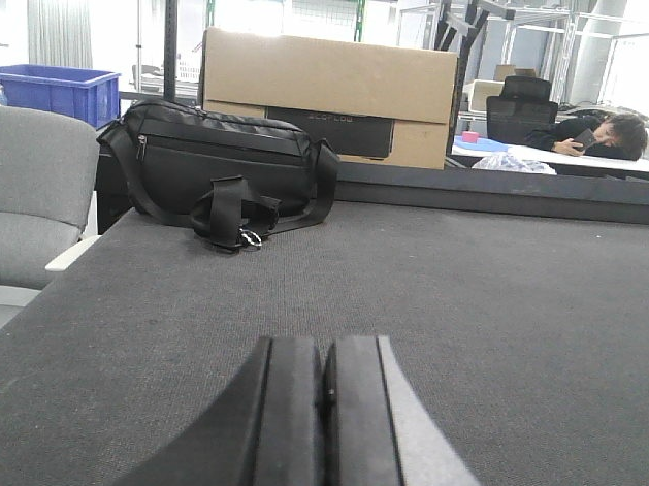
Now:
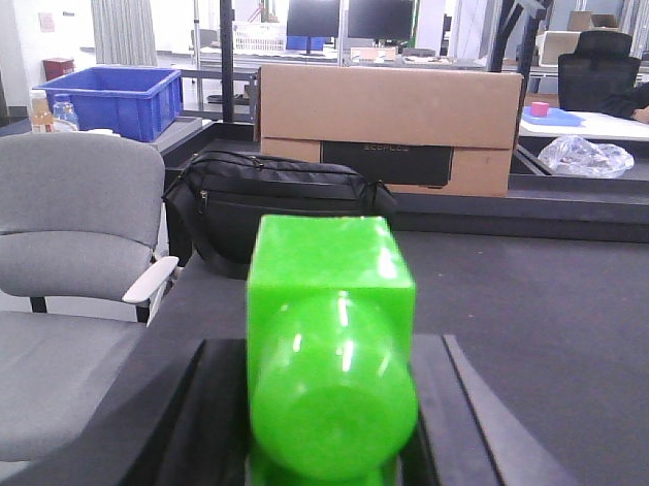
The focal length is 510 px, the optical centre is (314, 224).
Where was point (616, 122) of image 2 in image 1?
[538, 151]
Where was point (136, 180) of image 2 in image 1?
[68, 156]
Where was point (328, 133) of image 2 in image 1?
[273, 99]
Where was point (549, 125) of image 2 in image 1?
[479, 149]
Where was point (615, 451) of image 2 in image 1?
[555, 346]
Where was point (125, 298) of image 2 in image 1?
[47, 268]
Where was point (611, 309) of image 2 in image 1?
[543, 257]
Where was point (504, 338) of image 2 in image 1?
[444, 271]
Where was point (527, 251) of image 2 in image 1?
[463, 219]
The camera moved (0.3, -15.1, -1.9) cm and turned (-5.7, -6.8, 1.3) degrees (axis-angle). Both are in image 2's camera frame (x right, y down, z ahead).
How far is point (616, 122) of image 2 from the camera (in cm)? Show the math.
Match in image 1: (538, 151)
Lens distortion: small
Without the rotation = (538, 151) rotated by (5.7, 6.8, -1.3) degrees = (618, 86)
Shift in y = 86 - 122 = -36 px
Pixels from centre = 86 - 224 = -138 px
Depth = (focal length × move down - pixels from centre × move ahead) / shift = (510 × (-15.1) - (-138) × (-1.9)) / (-36) = (-7701 - 262.2) / (-36) = -7963.2 / (-36) = 221.2 cm
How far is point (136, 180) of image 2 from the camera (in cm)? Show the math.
Match in image 1: (68, 156)
Lens distortion: small
Without the rotation = (68, 156) rotated by (5.7, 6.8, -1.3) degrees = (133, 113)
Shift in y = 113 - 180 = -67 px
Pixels from centre = 113 - 224 = -111 px
Depth = (focal length × move down - pixels from centre × move ahead) / shift = (510 × (-15.1) - (-111) × (-1.9)) / (-67) = (-7701 - 210.9) / (-67) = -7911.9 / (-67) = 118.1 cm
